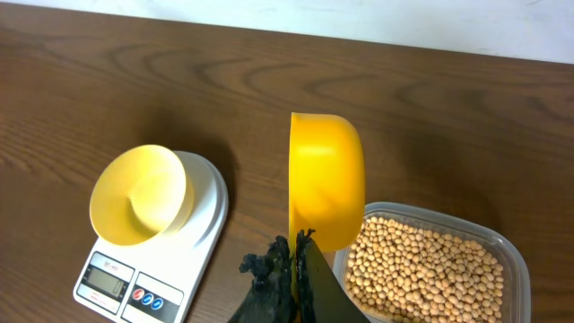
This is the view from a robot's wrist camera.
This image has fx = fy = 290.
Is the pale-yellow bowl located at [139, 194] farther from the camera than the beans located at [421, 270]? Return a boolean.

True

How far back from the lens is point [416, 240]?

Around 0.296 metres.

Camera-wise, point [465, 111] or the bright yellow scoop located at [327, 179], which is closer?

The bright yellow scoop located at [327, 179].

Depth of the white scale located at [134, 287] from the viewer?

Around 0.348 metres.

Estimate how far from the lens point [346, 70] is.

Around 0.453 metres.

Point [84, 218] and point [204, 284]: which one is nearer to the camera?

Point [204, 284].

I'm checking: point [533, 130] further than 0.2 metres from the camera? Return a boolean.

True

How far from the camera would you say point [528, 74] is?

Around 0.407 metres.

